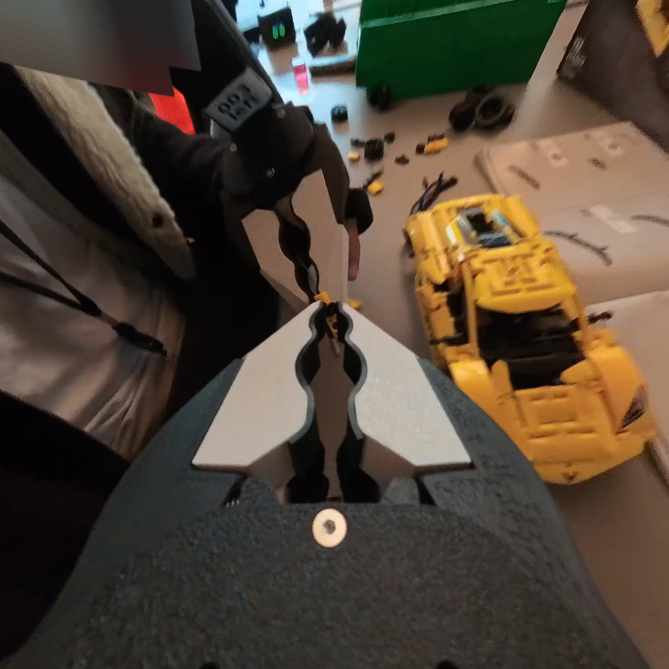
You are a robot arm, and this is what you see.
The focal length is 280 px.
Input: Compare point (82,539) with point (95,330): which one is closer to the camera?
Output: point (82,539)
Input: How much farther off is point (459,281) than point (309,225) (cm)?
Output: 7.4
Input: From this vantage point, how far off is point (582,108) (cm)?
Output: 40.5
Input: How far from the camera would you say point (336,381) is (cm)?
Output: 26.9
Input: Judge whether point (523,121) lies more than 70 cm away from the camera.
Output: No
